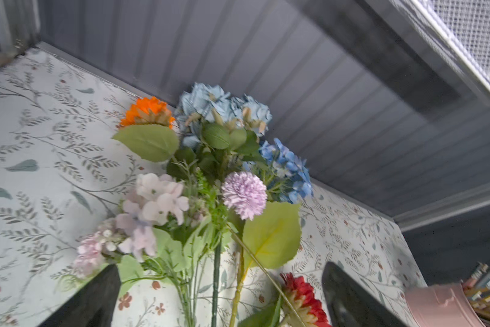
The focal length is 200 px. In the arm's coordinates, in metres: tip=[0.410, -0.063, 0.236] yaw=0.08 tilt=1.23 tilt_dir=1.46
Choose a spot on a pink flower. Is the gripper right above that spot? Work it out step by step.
Pink flower: pixel (242, 187)
Spot straight below the gripper: (129, 320)
Gap right in the image ~ 0.083 m
Gap up in the image ~ 0.122 m
Image right, in the arm's axes = (cos(yaw), sin(yaw)) = (cos(0.08), sin(0.08)) = (0.997, 0.080)
Image up, in the arm's axes = (-sin(yaw), cos(yaw)) = (-0.080, 0.997)
Move = gap right * image right + gap up * image up = 0.083 * (0.997, 0.080) + 0.122 * (-0.080, 0.997) = (0.073, 0.128) m
Target = tip + move = (0.410, -0.063) + (0.073, 0.128) = (0.483, 0.065) m
Length of the move = sqrt(0.073**2 + 0.128**2) = 0.147 m
Lined up (within 0.02 m)? 0.147 >= 0.02, so no
